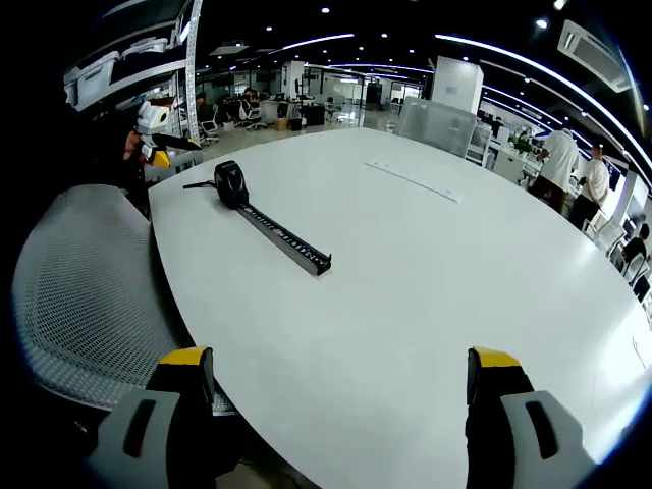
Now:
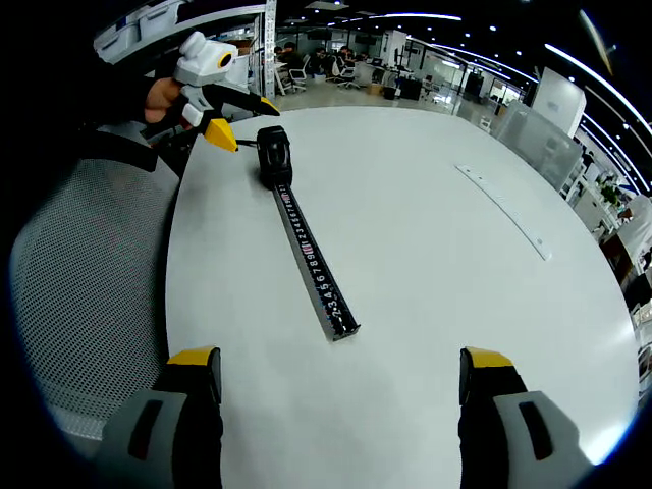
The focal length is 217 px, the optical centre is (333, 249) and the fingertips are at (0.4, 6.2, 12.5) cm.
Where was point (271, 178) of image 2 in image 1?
[232, 200]
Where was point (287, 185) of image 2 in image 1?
[246, 203]
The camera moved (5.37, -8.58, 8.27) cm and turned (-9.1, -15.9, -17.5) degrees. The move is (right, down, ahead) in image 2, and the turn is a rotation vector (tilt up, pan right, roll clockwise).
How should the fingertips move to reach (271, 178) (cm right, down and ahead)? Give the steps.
Match in image 1: (232, 200)
Lens distortion: too large to triangulate
Depth by eye ≈ 30.1 cm
Right of the camera ≈ -9.3 cm
Down from the camera ≈ -10.6 cm
Offset = (right, down, depth) - fingertips = (-9.3, -10.6, 30.1) - (0.4, 6.2, 12.5) = (-9.7, -16.8, 17.6) cm
Is that point where the fingertips would close? no
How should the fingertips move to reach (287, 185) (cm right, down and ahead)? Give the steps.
Match in image 1: (246, 203)
Lens distortion: too large to triangulate
Depth by eye ≈ 30.9 cm
Right of the camera ≈ -6.9 cm
Down from the camera ≈ -9.6 cm
Offset = (right, down, depth) - fingertips = (-6.9, -9.6, 30.9) - (0.4, 6.2, 12.5) = (-7.3, -15.8, 18.4) cm
Is that point where the fingertips would close? no
